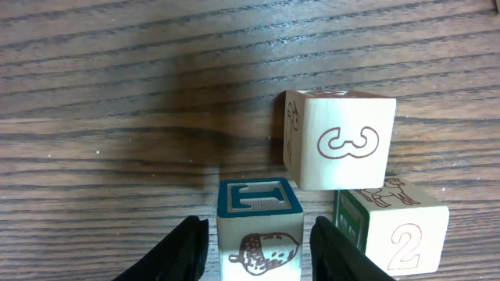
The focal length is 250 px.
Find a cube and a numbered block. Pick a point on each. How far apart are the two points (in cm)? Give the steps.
Cube: at (339, 121), depth ~ 7.7 cm
Numbered block: at (259, 209), depth ~ 8.8 cm
Offset across the image ~ 3.8 cm
Depth offset = 8.8 - 7.7 = 1.1 cm
Distance = sqrt(offset across the image**2 + depth offset**2) = sqrt(3.8**2 + 1.1**2) = 4.0 cm
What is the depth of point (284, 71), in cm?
10.1
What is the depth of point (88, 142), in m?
0.102
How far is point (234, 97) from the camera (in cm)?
10.2
